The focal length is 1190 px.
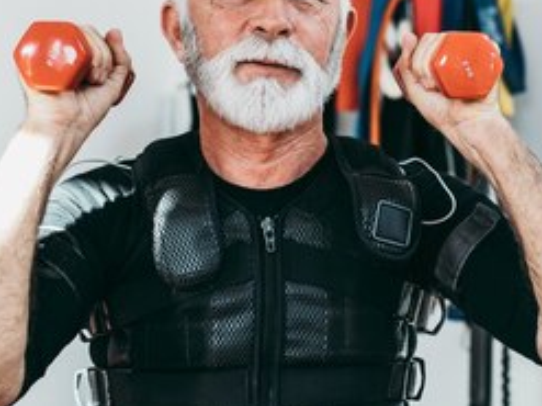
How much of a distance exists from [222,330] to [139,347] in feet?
0.36

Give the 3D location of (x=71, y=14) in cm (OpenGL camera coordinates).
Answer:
(-53, 51, -328)

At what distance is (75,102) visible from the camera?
146cm

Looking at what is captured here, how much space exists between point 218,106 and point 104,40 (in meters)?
0.20

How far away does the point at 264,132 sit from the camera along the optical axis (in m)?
1.61

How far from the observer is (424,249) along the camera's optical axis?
161cm

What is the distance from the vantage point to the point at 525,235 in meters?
1.46

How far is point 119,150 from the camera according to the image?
340 cm

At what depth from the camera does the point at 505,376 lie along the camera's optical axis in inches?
108

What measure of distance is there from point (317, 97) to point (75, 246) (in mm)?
385

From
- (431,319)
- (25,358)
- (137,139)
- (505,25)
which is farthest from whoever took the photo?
(137,139)

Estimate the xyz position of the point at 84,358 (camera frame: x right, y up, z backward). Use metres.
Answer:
(-0.50, -0.42, -3.31)

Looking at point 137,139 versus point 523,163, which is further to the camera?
point 137,139

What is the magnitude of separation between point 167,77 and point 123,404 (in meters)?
2.09

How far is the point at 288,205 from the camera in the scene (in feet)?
5.21

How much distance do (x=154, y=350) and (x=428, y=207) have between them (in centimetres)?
41

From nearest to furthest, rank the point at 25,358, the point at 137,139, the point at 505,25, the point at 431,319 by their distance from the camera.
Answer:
the point at 25,358 → the point at 431,319 → the point at 505,25 → the point at 137,139

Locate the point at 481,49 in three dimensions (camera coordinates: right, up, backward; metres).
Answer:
(0.26, 0.19, -1.46)

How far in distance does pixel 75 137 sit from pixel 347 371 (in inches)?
17.6

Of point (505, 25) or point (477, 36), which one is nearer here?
point (477, 36)

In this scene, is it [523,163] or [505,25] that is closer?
[523,163]

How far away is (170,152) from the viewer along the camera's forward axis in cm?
163

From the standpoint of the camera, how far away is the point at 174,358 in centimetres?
151
